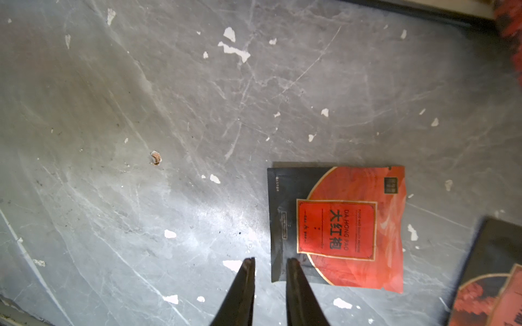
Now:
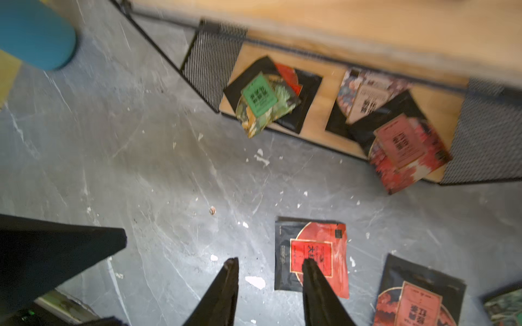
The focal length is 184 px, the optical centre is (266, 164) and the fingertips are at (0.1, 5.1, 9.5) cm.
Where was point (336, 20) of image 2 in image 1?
out of view
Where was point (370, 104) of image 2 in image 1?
out of view
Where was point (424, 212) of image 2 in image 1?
out of view
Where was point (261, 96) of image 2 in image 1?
out of view
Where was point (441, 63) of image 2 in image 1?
out of view
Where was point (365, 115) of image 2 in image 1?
out of view
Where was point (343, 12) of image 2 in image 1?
out of view
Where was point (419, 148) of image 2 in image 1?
out of view
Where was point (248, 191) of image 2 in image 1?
[213, 118]
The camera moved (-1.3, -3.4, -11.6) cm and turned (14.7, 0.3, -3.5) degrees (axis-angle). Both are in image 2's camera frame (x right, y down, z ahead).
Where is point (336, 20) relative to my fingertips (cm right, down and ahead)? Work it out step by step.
Same point in image 1: out of view, so can't triangulate
Estimated depth ≈ 8.6 cm
Right of the camera ≈ 3.3 cm
Down from the camera ≈ -6.3 cm
Offset = (right, down, depth) - fingertips = (3.3, -6.3, 8.6) - (0.1, 5.1, 9.5) = (3.2, -11.4, -0.9) cm
Is that point where the fingertips would close? no
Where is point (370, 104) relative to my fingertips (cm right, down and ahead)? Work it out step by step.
Same point in image 1: out of view, so can't triangulate
Estimated depth ≈ 22.7 cm
Right of the camera ≈ 12.9 cm
Down from the camera ≈ -6.9 cm
Offset = (right, down, depth) - fingertips = (12.9, -6.9, 22.7) - (0.1, 5.1, 9.5) = (12.8, -12.0, 13.2) cm
Is that point where the fingertips would close? no
